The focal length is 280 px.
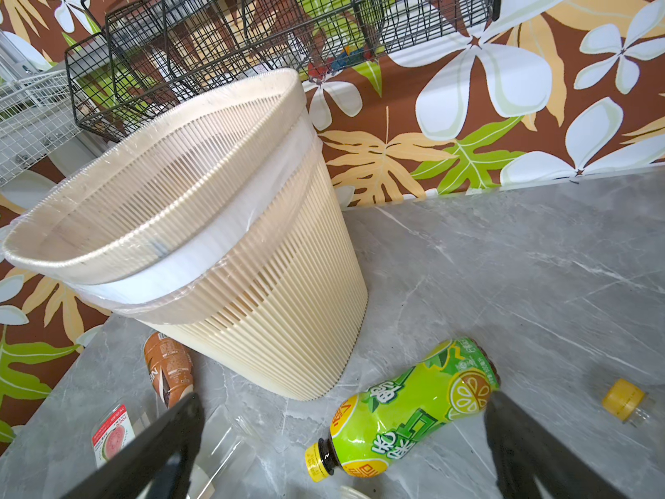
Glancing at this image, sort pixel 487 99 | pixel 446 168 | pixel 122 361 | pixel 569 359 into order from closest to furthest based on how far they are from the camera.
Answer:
1. pixel 569 359
2. pixel 487 99
3. pixel 446 168
4. pixel 122 361

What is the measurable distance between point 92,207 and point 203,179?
239 millimetres

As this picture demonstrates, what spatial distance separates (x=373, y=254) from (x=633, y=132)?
416 mm

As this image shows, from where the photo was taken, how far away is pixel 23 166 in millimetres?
464

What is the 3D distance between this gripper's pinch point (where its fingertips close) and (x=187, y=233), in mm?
126

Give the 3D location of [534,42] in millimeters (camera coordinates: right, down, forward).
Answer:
(264, -252, 356)

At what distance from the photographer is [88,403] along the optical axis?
0.517m

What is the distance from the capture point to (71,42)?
51.9cm

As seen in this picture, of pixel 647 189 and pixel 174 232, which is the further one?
pixel 647 189

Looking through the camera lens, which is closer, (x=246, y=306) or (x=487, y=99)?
(x=246, y=306)

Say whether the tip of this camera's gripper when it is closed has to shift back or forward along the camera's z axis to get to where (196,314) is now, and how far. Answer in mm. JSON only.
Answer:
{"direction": "forward", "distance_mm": 102}

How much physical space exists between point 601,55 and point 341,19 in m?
0.343

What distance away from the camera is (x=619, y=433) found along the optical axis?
246 mm

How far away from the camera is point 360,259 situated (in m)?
0.497

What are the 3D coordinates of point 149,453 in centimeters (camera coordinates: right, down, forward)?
(-4.7, 4.8, 7.3)

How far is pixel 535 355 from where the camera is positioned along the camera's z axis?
0.308m

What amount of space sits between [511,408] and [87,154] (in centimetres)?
91.1

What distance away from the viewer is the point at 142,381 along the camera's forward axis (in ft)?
1.651

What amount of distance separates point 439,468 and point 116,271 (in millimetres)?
323

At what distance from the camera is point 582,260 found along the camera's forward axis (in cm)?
35.2

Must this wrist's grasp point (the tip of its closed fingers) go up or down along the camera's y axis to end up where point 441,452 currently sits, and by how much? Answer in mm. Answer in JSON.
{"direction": "down", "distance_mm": 145}

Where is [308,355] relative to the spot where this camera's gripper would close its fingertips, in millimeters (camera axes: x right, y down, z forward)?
(-29, 56, 208)

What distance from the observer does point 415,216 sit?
514 millimetres

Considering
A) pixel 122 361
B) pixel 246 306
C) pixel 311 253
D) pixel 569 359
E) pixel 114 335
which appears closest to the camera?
pixel 246 306

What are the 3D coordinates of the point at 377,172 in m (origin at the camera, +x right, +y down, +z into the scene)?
(0.091, -0.143, 0.556)

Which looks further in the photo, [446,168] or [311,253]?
[446,168]

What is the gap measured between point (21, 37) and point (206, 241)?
0.722 metres
